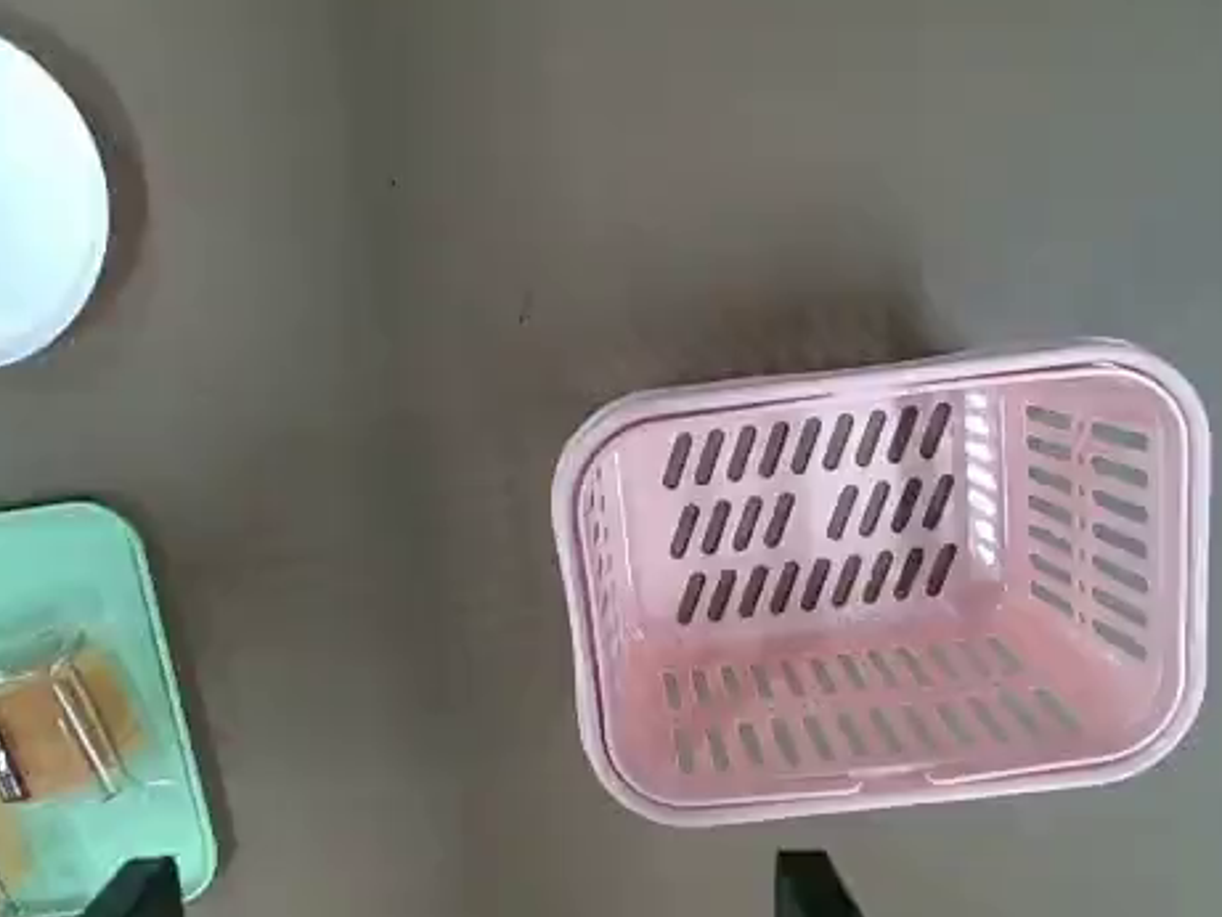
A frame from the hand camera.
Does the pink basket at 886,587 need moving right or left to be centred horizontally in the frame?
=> left
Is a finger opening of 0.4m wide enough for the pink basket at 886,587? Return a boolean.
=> true
